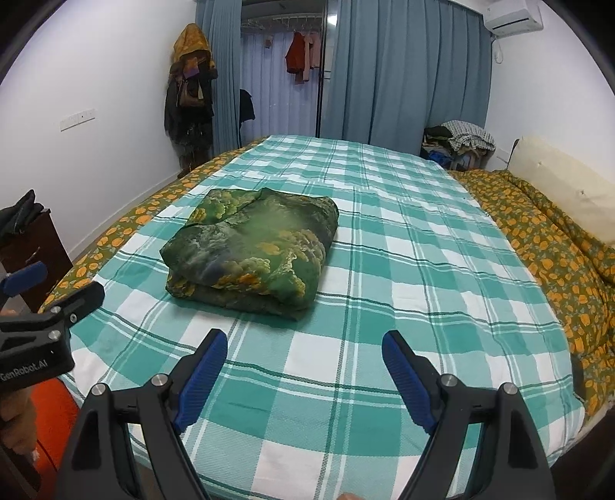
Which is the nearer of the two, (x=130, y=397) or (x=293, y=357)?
(x=130, y=397)

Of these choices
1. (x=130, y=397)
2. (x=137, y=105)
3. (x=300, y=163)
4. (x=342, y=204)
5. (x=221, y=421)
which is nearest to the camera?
(x=130, y=397)

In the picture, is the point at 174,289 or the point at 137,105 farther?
the point at 137,105

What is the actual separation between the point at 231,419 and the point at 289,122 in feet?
11.337

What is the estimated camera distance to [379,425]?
9.68 inches

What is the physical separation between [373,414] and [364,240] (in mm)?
408

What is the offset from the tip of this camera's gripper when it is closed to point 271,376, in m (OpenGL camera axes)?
(-0.043, -0.118, -0.168)

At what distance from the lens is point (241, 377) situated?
292 millimetres

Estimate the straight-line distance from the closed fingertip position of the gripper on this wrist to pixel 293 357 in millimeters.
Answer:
219

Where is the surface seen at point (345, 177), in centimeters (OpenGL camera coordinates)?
(17.5, 35.2, -90.3)

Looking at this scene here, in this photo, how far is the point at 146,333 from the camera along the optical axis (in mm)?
325

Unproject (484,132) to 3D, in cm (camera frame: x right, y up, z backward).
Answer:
(173.5, 125.4, -148.0)

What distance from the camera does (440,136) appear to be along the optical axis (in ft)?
5.581

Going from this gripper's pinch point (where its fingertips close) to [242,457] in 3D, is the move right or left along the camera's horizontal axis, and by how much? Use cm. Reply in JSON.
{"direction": "left", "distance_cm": 7.3}

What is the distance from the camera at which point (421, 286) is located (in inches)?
17.83

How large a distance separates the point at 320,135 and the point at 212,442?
239.0 centimetres

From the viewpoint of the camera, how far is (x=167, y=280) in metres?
0.423

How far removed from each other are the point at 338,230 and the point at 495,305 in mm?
441

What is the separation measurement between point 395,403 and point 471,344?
7.92 inches

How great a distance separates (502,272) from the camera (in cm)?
50.2

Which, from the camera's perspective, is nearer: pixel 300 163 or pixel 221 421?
pixel 221 421

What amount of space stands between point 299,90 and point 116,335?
11.113 ft

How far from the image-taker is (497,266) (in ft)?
1.722

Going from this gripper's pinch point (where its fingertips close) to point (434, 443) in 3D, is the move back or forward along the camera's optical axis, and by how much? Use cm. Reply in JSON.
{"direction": "back", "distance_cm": 7.8}

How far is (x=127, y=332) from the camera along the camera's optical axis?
1.044 ft

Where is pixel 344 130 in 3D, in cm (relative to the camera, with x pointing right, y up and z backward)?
(39.5, 127.0, -196.4)

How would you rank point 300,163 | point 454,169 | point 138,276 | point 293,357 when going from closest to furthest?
point 293,357 < point 138,276 < point 300,163 < point 454,169
